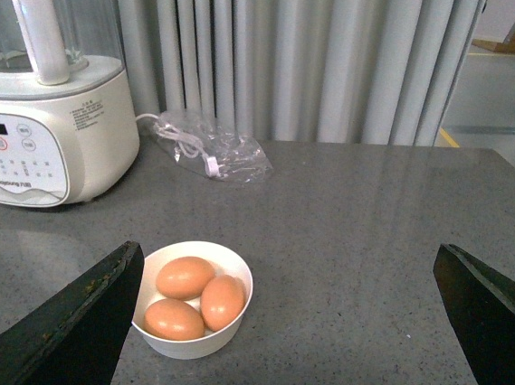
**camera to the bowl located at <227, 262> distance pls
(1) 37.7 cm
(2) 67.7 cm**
(1) 37.7 cm

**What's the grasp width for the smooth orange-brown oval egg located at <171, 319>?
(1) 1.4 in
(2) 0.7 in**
(1) 1.4 in

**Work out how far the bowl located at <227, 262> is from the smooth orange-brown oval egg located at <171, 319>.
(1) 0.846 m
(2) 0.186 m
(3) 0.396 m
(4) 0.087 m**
(4) 0.087 m

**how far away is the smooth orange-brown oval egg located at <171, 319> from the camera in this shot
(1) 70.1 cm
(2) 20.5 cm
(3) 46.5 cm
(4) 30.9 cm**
(4) 30.9 cm

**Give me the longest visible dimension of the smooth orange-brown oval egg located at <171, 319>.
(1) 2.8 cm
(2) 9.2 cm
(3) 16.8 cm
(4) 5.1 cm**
(4) 5.1 cm

